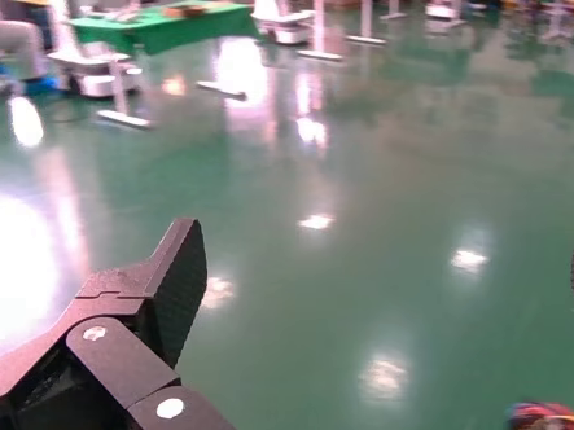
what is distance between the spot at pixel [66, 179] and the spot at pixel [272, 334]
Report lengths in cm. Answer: 174.0
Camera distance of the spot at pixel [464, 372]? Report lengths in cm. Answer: 171.9
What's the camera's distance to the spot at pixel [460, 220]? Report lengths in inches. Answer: 97.4
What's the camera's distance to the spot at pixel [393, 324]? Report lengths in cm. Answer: 193.9
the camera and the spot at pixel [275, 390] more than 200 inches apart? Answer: No.
